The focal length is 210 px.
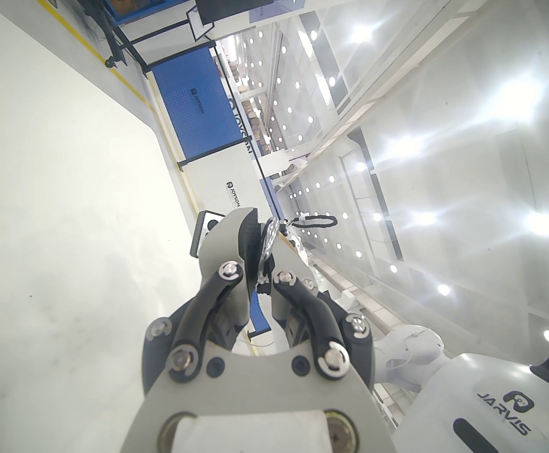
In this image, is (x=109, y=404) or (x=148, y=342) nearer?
(x=148, y=342)

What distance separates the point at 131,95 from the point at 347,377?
3151mm

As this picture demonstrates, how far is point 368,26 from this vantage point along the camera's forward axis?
3.57 metres

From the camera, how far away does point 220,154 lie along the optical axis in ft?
9.91

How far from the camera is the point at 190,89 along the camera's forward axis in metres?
2.90

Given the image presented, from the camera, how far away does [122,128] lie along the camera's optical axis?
1.541 feet

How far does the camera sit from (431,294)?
477.1 centimetres

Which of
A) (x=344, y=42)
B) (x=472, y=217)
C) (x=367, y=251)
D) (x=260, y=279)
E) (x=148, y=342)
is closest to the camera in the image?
(x=148, y=342)

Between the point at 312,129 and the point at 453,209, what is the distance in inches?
162.57

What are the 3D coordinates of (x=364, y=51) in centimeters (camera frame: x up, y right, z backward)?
(349.9, 197.0, -388.6)

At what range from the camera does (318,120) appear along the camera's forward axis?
5.68 metres

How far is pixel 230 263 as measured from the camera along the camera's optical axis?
90 mm

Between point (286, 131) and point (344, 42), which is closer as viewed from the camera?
point (344, 42)

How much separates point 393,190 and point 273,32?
15.428ft

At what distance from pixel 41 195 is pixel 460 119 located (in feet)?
16.74

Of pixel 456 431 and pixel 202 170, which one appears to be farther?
pixel 202 170

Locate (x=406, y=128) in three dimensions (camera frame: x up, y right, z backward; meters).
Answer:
(2.045, 2.921, -4.122)

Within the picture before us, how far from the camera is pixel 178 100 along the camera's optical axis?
2.91m

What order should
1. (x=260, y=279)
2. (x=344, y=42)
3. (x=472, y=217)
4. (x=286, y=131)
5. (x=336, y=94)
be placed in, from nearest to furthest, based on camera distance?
1. (x=260, y=279)
2. (x=472, y=217)
3. (x=344, y=42)
4. (x=336, y=94)
5. (x=286, y=131)

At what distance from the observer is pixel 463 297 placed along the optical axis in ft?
13.49

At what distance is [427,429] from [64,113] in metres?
0.75

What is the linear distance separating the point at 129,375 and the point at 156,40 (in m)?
3.67

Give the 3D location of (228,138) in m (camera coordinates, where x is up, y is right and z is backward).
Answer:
(1.298, -0.559, -3.004)
